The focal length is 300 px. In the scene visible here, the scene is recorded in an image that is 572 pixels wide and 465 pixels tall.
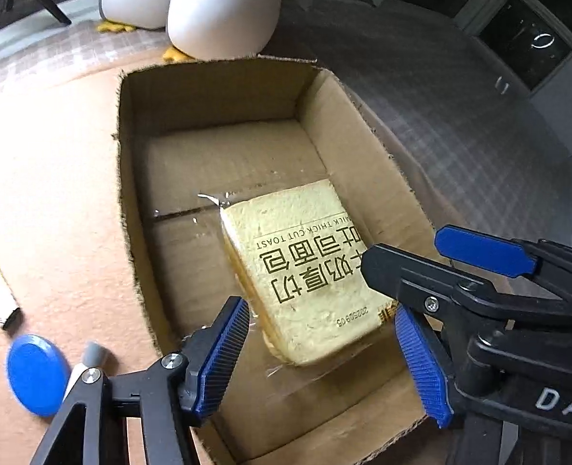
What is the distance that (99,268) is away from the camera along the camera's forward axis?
0.572ft

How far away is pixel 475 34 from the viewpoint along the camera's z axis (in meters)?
0.929

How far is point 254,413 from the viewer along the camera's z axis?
0.163m

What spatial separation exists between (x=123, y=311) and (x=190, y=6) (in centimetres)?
27.9

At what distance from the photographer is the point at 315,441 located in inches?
6.19

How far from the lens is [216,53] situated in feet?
0.930

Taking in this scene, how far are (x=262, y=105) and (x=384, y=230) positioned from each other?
0.535ft

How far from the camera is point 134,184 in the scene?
0.197m

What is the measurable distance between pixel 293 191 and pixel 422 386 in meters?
0.149

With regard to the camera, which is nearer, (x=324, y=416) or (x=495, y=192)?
(x=324, y=416)

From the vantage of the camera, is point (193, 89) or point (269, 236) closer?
point (269, 236)

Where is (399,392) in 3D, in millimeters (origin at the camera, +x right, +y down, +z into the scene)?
(80, 120, 183)

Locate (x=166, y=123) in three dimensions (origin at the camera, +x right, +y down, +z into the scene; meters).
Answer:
(-0.108, -0.094, 0.233)

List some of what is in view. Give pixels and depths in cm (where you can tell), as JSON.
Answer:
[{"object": "small grey-capped stick", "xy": [92, 357], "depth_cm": 14.5}, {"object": "blue disc", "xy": [38, 375]}, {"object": "open cardboard box", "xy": [138, 194], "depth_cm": 20.0}]

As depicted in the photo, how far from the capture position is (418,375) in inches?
3.07

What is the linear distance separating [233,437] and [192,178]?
7.35 inches

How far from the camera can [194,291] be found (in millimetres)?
186

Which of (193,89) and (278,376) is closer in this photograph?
(278,376)
